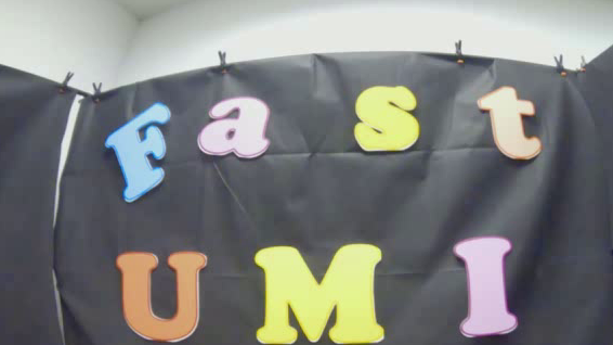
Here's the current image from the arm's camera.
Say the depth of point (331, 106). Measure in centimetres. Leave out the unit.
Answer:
116.6
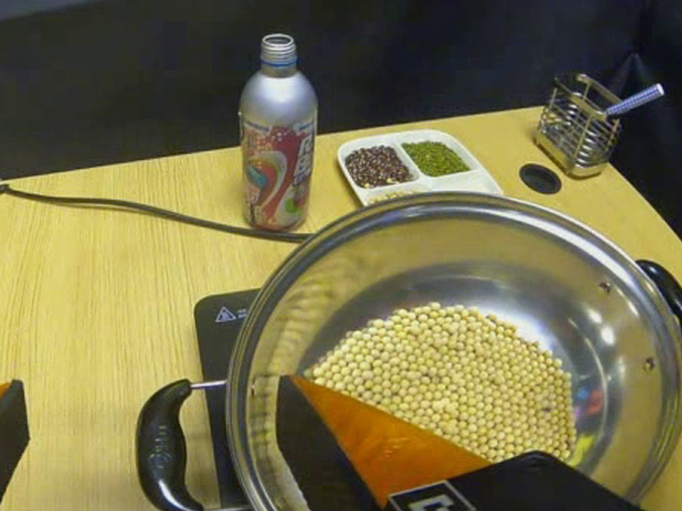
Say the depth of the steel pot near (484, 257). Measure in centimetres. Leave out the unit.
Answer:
32.4
